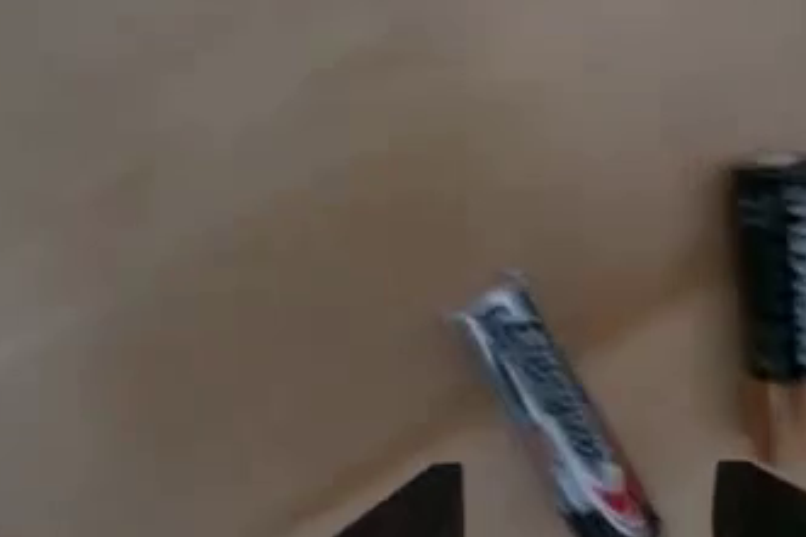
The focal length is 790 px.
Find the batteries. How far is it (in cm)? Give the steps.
Position in the image: (562, 424)
Edge pixels: (525, 445), (596, 403)
Apparent span = sqrt((596 - 525)**2 + (445 - 403)**2) = 82 px
Physical span ~ 1.3 cm
Distance = focal length * physical span / apparent span = 790 * 1.3 / 82 = 12.5 cm
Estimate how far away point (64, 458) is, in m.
0.122
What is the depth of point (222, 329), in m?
0.120
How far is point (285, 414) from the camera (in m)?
0.126
